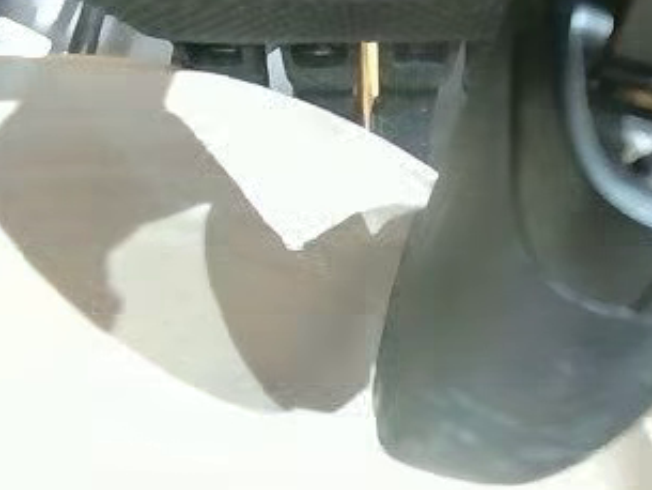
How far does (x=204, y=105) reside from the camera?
10.6 cm

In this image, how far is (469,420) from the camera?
2.88 inches

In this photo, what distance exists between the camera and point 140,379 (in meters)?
0.099

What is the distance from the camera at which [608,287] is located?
50mm

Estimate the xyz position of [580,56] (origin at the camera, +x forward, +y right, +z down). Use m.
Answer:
(0.047, 0.019, -0.014)

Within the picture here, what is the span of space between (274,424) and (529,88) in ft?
0.228

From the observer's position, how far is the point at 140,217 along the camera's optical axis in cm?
10.1

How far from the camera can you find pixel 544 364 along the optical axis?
0.199 ft

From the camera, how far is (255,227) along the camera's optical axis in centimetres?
10.4

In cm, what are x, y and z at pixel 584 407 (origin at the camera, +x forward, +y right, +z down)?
(6.3, 2.6, 1.6)

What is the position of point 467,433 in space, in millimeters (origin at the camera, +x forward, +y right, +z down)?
(75, 17, 22)

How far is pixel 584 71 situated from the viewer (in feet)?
0.159

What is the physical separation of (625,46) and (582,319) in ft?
0.074

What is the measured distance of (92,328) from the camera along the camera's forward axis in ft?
0.324

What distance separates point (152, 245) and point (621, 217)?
73 mm
